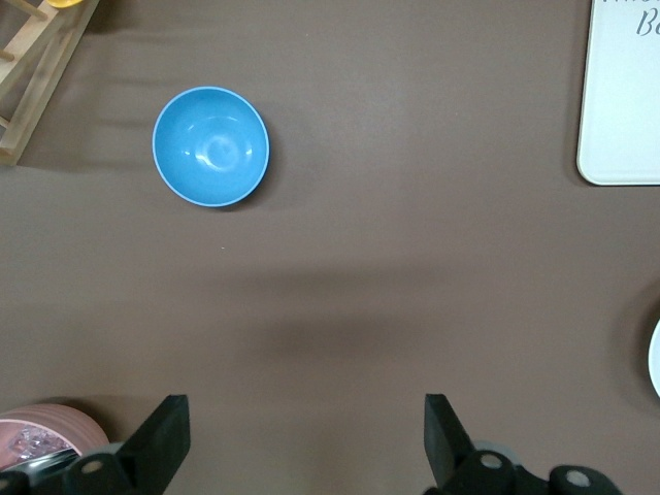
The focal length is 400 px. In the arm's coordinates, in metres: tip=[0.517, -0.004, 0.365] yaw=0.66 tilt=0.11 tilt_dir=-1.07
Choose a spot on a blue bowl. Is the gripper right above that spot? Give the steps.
Blue bowl: at (209, 144)
Where the gripper would land: (330, 243)
Offset right in the picture ≈ -0.148 m
Offset up in the picture ≈ 0.127 m
Picture right, in the arm's axes = (cos(yaw), sin(yaw)) = (cos(0.66), sin(0.66)) = (0.790, 0.613)
Picture up, in the arm's axes = (-sin(yaw), cos(yaw)) = (-0.613, 0.790)
Move = offset right × picture right + offset up × picture up = -0.148 × (0.790, 0.613) + 0.127 × (-0.613, 0.790) = (-0.195, 0.010) m
New position = tip + move = (0.517, -0.004) + (-0.195, 0.010) = (0.322, 0.006) m
Distance to move = √((-0.195)² + 0.010²) = 0.195 m
Lined up (within 0.02 m)? 0.195 ≥ 0.02, so no
